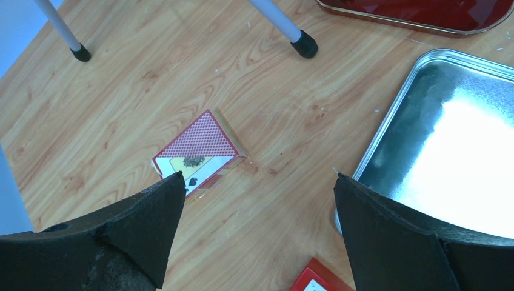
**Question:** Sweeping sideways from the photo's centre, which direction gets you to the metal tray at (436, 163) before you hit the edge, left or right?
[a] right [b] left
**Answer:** a

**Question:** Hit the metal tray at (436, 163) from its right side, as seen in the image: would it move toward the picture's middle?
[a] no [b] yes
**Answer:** b

